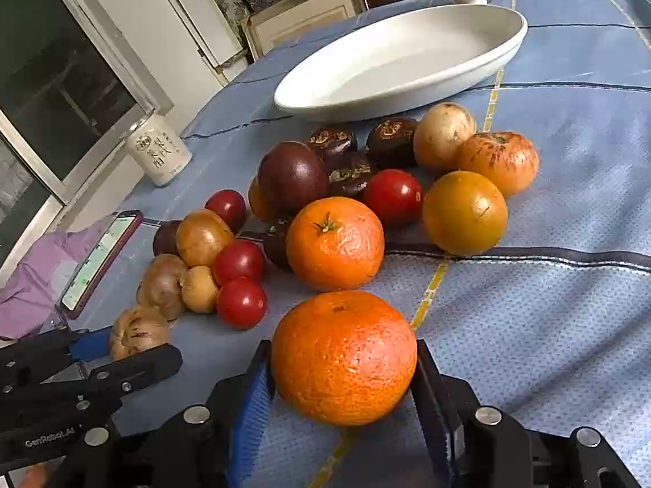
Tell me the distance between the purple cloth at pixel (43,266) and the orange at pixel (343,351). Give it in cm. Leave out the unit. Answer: 99.7
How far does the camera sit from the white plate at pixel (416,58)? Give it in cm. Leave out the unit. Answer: 31.6
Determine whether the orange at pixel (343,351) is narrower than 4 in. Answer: yes
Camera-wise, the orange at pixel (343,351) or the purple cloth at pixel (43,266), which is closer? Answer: orange
